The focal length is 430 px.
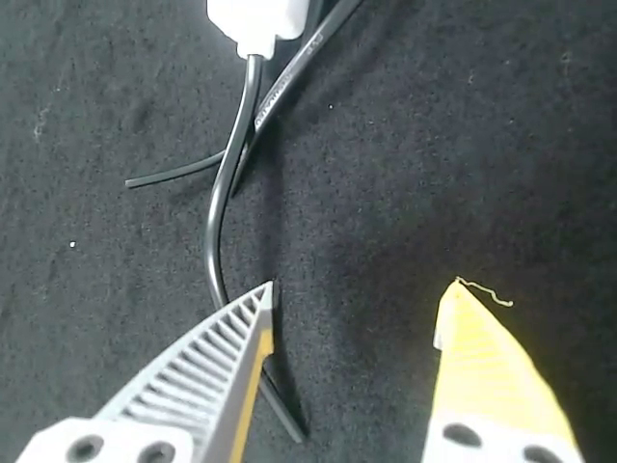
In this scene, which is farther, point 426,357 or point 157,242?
point 157,242

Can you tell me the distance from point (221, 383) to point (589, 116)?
0.413 ft

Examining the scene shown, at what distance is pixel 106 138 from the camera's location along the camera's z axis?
8.41 inches

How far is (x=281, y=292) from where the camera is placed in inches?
6.57

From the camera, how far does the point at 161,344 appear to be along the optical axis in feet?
0.62

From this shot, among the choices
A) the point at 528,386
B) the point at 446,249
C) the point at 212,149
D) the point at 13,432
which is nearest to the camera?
the point at 528,386

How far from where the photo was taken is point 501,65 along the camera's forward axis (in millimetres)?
139

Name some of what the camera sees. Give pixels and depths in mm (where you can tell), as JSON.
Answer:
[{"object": "black cable", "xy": [213, 222]}, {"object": "white socket", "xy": [258, 19], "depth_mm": 152}]

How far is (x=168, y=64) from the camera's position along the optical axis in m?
0.20

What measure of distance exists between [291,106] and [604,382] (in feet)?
0.45

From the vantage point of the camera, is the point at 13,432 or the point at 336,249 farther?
the point at 13,432

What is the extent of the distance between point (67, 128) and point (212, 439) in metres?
0.20

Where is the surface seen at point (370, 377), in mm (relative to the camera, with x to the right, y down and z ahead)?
(22, 49, 150)

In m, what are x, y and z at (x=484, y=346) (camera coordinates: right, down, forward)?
(0.040, 0.025, 0.098)

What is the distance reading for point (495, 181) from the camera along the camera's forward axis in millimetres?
136

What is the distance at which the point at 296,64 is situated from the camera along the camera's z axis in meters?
0.16

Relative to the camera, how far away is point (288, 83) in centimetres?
16.3

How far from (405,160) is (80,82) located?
0.18 metres
